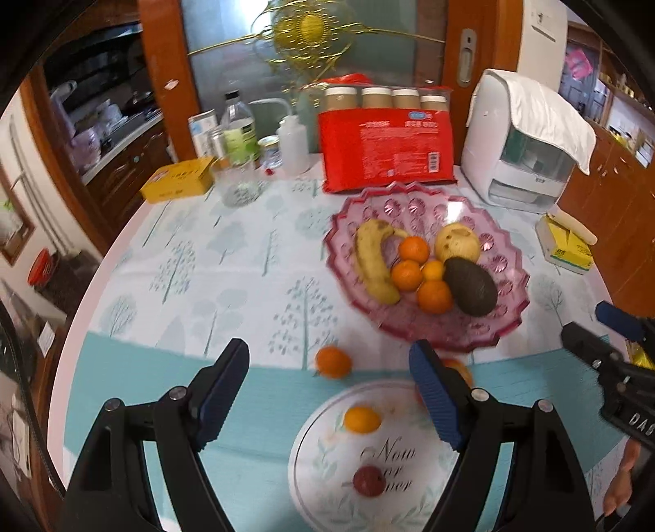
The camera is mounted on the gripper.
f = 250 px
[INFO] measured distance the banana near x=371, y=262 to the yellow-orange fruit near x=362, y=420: 6.8 in
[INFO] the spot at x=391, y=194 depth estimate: 14.6 in
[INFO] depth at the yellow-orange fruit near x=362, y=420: 8.5 in
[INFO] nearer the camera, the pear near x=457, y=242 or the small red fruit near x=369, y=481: the small red fruit
